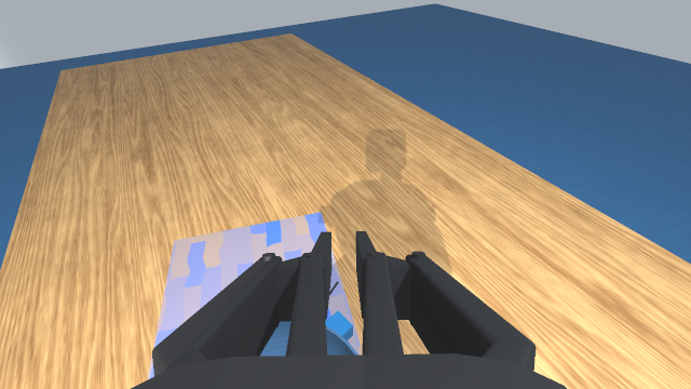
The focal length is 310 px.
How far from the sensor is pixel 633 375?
1.149 ft

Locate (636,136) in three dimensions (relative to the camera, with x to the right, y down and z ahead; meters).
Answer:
(1.914, -0.380, 2.049)

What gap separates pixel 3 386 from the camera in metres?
0.350

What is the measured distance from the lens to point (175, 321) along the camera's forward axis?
40.3 centimetres

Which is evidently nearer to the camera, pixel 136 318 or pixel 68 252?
pixel 136 318

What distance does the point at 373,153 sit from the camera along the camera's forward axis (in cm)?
69.0

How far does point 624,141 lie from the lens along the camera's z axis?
201.1cm

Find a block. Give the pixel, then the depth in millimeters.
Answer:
[340, 325], 369 millimeters

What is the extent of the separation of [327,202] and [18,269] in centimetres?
48.1

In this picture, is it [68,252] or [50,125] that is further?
[50,125]

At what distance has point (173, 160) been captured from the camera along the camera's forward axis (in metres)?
0.682

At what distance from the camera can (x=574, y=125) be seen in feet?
7.106

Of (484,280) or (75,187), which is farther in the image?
(75,187)

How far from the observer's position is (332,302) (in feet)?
1.381

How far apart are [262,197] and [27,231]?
0.392 meters

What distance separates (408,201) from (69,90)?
112.0cm

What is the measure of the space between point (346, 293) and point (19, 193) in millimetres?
2177

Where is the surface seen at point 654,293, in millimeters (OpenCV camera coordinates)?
(423, 135, 426)
